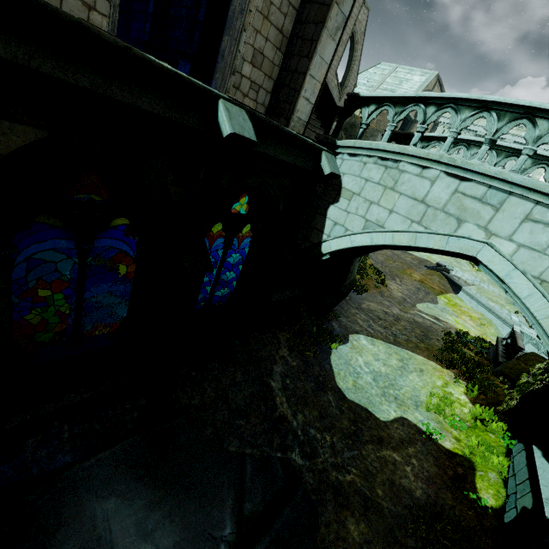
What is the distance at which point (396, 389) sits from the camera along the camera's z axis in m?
9.69

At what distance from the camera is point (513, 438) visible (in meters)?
8.06

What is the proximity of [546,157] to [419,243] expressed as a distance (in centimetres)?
449

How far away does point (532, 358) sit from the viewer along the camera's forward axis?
11461 mm

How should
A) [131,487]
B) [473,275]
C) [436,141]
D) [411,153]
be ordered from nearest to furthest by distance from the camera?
[131,487]
[411,153]
[436,141]
[473,275]

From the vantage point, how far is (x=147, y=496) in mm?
4938

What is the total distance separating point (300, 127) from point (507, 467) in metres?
10.9

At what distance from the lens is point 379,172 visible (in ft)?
21.7

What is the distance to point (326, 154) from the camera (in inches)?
263

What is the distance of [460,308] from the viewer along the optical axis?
2036 cm

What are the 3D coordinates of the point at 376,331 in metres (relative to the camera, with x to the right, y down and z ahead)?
(4.70, 2.63, 12.68)

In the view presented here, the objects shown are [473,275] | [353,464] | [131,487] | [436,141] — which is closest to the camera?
[131,487]

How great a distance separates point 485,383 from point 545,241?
7159 millimetres

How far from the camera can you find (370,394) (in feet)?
29.6

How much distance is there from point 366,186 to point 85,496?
8.39 meters

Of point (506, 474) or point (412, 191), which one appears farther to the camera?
point (506, 474)

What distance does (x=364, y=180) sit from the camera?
6867 mm

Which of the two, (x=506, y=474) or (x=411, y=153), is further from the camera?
(x=506, y=474)

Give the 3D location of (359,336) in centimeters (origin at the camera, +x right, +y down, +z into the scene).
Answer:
(367, 267, 1180)

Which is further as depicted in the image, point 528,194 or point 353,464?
point 353,464

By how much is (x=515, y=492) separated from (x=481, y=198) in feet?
22.9

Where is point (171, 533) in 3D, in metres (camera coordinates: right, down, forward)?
(-1.73, 4.38, 4.64)

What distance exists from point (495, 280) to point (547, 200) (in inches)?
64.7
